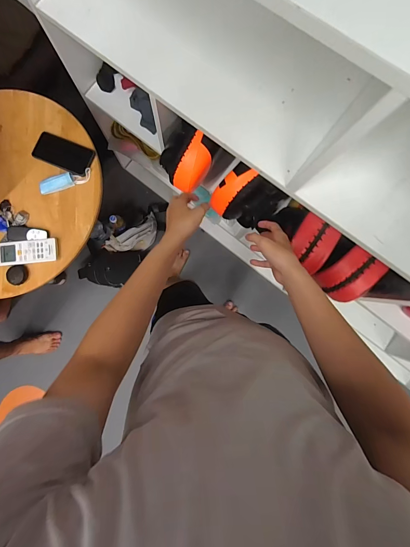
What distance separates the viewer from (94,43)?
1.943ft

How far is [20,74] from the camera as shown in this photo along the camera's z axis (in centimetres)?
108.7

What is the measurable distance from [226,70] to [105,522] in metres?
0.743

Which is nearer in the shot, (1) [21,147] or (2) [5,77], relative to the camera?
(1) [21,147]

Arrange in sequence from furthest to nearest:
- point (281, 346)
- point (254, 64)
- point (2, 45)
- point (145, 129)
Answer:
point (2, 45), point (145, 129), point (254, 64), point (281, 346)

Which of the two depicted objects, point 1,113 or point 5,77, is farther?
point 5,77

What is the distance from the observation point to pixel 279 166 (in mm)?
581

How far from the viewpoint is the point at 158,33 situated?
0.599 metres

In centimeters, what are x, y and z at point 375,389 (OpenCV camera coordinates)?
(20.3, 13.5, 40.2)

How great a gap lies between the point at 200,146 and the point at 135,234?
85.4 centimetres

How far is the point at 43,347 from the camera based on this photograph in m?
1.461

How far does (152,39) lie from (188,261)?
3.388 ft

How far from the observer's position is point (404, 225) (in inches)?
22.98

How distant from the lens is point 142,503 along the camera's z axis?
196 millimetres

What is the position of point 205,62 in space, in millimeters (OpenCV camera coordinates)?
(-2, -484, 618)

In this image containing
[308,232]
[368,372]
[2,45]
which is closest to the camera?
[368,372]

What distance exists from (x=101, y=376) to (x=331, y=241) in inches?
22.51

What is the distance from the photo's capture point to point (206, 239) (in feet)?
4.914

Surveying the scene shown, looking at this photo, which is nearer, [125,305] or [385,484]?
[385,484]

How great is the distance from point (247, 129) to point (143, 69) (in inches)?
11.44

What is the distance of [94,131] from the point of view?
1.358 meters

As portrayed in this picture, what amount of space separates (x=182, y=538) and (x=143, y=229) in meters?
1.373

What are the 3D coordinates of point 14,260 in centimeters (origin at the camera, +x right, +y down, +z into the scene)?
(-50.4, -3.9, 71.4)
